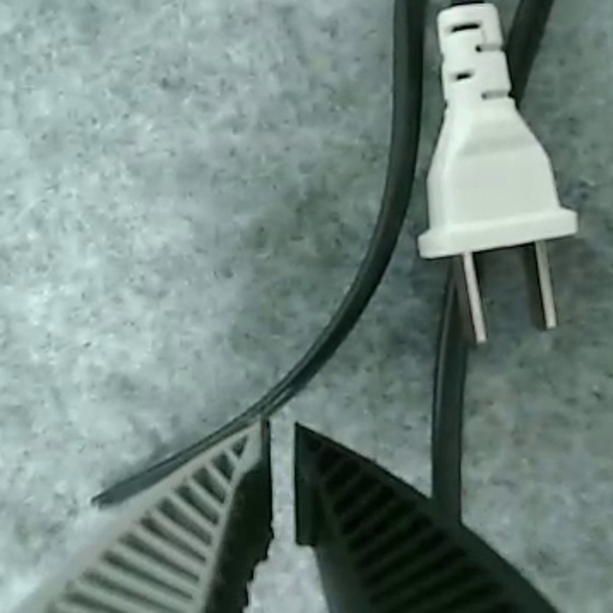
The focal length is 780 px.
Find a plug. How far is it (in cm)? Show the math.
Location: (493, 197)
Opposite edges: (430, 168), (553, 179)
Size in the image = √((553 − 430)² + (179 − 168)²) = 123 px
True size ≈ 1.7 cm
Depth = focal length × true size ÷ size in the image = 780 × 1.7 ÷ 123 = 10.8 cm
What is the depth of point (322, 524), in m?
0.097
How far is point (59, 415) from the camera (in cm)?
12.5
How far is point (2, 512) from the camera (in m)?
0.128
